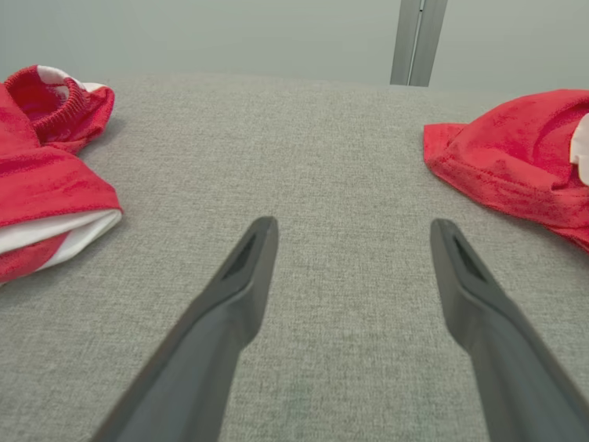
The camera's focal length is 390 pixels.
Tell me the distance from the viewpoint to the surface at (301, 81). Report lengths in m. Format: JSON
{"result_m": 0.377}
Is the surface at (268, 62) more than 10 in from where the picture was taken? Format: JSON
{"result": true}
